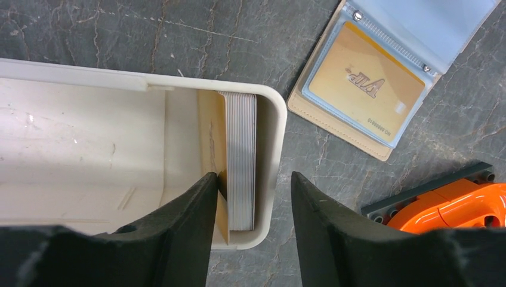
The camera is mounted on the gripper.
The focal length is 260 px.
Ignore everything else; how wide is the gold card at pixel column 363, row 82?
roughly 5.4 centimetres
